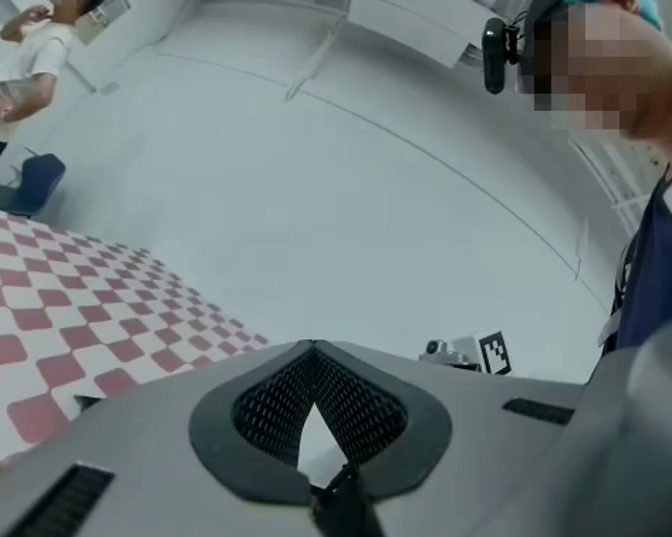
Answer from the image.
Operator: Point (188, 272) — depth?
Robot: 98.8 centimetres
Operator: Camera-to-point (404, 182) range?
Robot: 112.1 centimetres
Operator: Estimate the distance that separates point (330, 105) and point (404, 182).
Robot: 66.6 centimetres
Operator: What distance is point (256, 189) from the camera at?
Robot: 103.5 centimetres
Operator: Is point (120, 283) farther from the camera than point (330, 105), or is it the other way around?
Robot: point (330, 105)
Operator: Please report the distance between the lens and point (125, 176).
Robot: 93.6 centimetres
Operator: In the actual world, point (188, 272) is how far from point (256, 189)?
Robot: 58.0 centimetres
